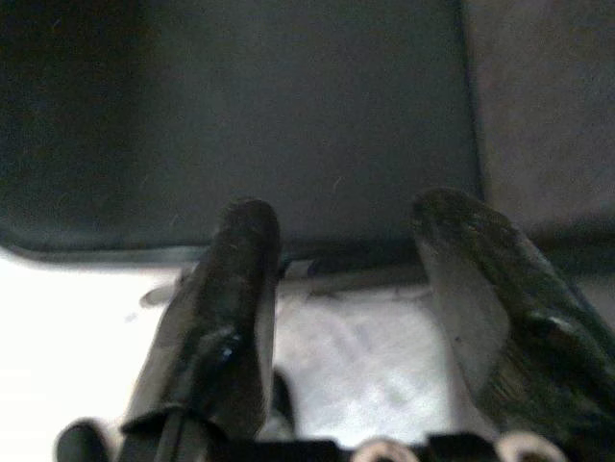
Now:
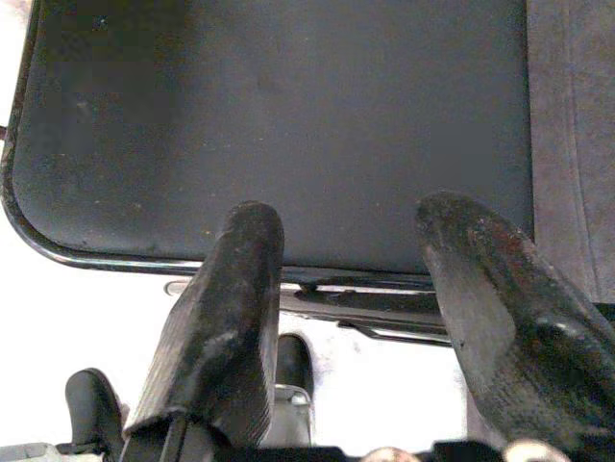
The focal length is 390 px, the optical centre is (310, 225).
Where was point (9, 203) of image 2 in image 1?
out of view
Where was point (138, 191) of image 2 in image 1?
[100, 186]
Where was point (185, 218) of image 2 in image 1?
[149, 210]
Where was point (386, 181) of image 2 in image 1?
[343, 167]
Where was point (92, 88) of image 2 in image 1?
[46, 86]
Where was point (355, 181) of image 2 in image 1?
[313, 168]
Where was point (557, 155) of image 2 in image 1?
[499, 138]
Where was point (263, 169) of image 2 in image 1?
[224, 160]
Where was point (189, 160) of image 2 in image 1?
[150, 154]
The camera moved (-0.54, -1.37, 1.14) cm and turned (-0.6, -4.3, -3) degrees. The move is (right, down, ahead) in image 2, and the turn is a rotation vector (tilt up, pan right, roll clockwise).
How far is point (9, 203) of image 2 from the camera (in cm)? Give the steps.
Same point in image 1: out of view, so can't triangulate
Depth ~ 27.5 cm
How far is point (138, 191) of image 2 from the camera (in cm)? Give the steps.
Same point in image 1: (100, 186)
Lens distortion: small
Without the rotation = (100, 186) rotated by (0.6, 4.3, 3) degrees = (138, 174)
Parallax in y = 174 - 191 = -17 px
Pixels from centre = 174 - 225 = -51 px
Depth = (focal length * move down - pixels from centre * move ahead) / parallax = (390 * (-1.37) - (-51) * 1.14) / (-17) = (-534.3 - (-58.14)) / (-17) = -476.16 / (-17) = 28.0 cm
